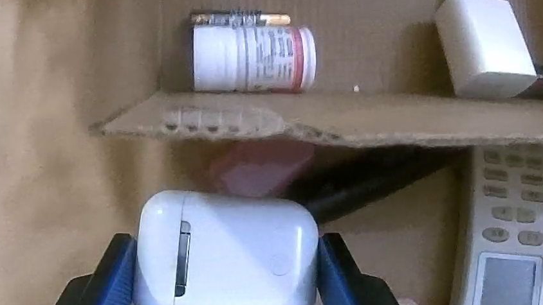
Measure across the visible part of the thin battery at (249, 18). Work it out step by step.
Actual size ≈ 4.2 cm
Opposite edges: (190, 18), (290, 18)
Size in pixels = 290 − 190 = 100 px
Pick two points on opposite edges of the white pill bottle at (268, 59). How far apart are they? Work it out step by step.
Actual size ≈ 4.7 cm
Opposite edges: (193, 59), (316, 59)
Size in pixels = 316 − 193 = 123 px
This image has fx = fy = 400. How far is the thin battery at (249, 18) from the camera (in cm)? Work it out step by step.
Depth = focal length × actual size / size in pixels = 400 × 4.2 / 100 = 16.8 cm
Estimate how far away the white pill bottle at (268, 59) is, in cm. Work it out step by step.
Depth = focal length × actual size / size in pixels = 400 × 4.7 / 123 = 15.3 cm
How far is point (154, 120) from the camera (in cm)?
8.2
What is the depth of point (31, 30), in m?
0.164
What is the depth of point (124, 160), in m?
0.154
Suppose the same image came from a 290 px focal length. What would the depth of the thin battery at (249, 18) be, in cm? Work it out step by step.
Depth = focal length × actual size / size in pixels = 290 × 4.2 / 100 = 12.2 cm
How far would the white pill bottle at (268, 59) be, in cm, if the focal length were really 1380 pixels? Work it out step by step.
Depth = focal length × actual size / size in pixels = 1380 × 4.7 / 123 = 52.7 cm
